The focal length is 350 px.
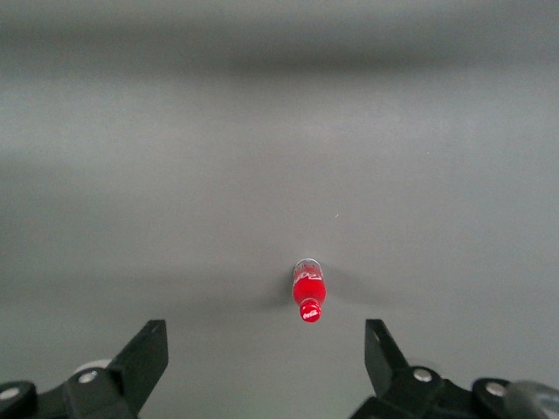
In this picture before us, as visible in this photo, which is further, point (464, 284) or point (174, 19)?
point (464, 284)

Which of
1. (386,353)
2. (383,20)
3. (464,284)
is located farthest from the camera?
(464,284)

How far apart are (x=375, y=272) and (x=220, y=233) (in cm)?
29.2

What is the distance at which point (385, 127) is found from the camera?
598mm

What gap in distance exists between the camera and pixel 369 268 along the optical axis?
635 millimetres

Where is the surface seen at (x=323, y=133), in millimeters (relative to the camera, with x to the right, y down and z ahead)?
(67, -129, 603)

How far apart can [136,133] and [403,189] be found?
0.478 m

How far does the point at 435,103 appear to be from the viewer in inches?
23.23

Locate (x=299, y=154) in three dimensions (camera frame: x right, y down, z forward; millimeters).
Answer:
(25, -91, 609)

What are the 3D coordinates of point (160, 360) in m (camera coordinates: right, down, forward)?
(-0.049, 0.060, 0.136)

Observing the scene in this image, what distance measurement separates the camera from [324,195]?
2.027 ft

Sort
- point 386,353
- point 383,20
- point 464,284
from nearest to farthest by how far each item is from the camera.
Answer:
1. point 386,353
2. point 383,20
3. point 464,284

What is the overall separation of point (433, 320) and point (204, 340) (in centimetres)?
43.1

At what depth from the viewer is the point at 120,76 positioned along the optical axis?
59.6 centimetres

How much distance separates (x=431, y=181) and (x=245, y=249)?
1.147 feet

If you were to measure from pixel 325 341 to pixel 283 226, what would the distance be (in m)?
0.234

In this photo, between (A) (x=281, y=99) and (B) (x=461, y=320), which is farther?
(B) (x=461, y=320)

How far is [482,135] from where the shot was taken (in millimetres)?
595

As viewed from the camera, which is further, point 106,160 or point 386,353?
point 106,160

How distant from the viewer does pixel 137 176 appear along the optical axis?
619mm

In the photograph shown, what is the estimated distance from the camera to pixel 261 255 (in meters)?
0.634

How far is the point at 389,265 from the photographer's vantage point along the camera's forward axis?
0.633 metres

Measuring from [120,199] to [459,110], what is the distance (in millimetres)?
612
